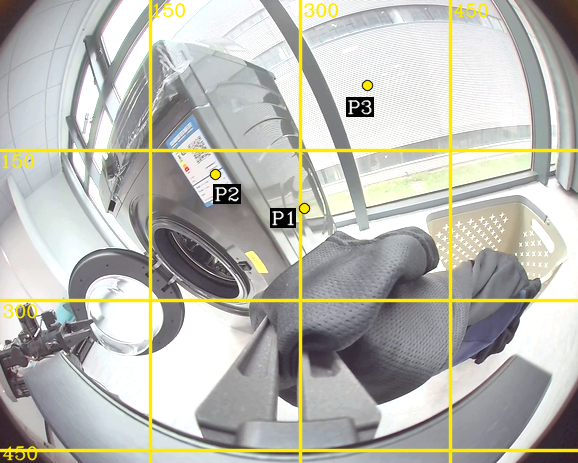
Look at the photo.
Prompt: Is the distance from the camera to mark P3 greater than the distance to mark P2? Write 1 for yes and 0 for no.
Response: 1

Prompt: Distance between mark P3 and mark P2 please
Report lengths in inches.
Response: 34.5 inches

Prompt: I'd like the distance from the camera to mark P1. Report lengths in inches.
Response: 14.2 inches

